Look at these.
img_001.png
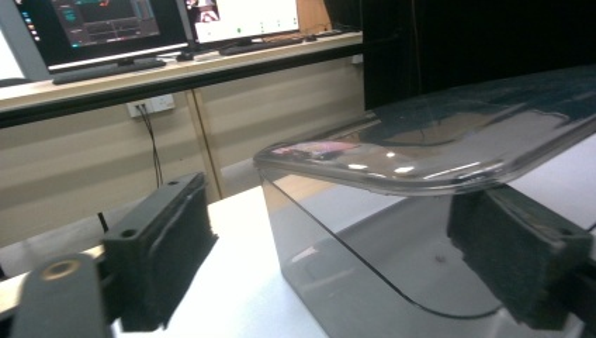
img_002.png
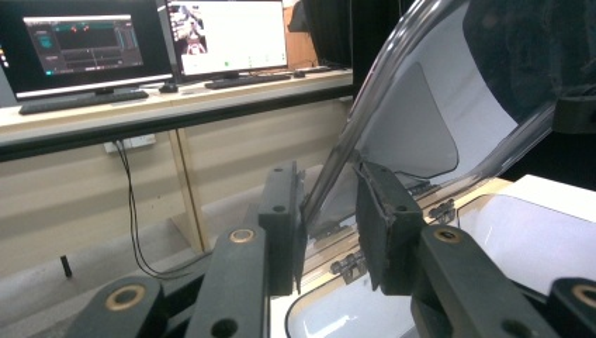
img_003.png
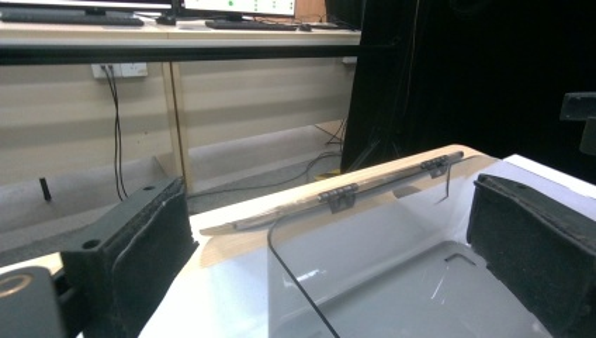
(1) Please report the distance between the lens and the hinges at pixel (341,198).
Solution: 0.7 ft
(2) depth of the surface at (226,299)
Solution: 0.8 ft
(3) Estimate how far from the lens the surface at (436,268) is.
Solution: 0.9 ft
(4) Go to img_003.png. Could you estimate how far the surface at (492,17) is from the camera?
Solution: 3.5 ft
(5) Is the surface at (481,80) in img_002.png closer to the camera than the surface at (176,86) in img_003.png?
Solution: yes
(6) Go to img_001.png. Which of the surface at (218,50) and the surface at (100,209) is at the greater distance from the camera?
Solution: the surface at (218,50)
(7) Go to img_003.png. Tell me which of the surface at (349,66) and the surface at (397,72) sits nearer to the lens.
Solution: the surface at (397,72)
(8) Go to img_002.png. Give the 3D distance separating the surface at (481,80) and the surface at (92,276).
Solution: 5.4 ft
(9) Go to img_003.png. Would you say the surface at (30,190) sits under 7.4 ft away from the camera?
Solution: yes
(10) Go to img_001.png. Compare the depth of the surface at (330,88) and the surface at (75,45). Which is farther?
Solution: the surface at (330,88)
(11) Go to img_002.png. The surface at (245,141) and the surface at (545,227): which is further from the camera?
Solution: the surface at (245,141)
